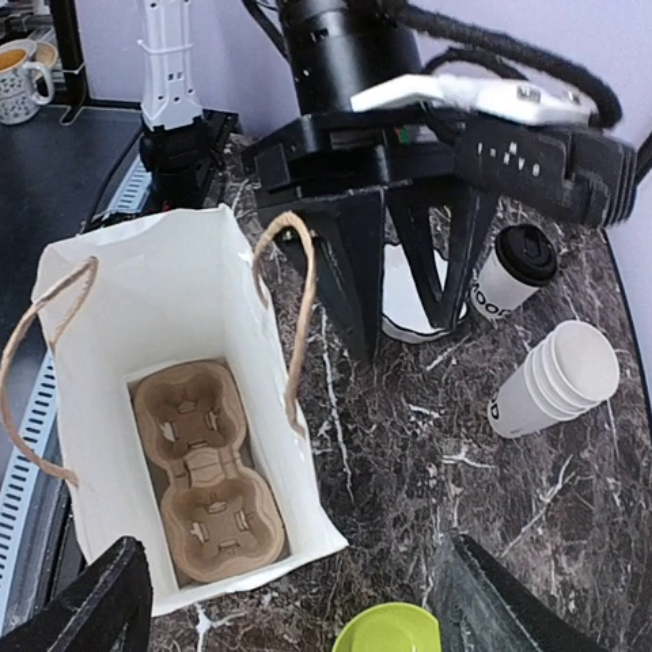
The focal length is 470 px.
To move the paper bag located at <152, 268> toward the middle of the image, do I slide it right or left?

Right

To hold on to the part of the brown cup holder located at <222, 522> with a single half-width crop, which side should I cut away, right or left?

Right

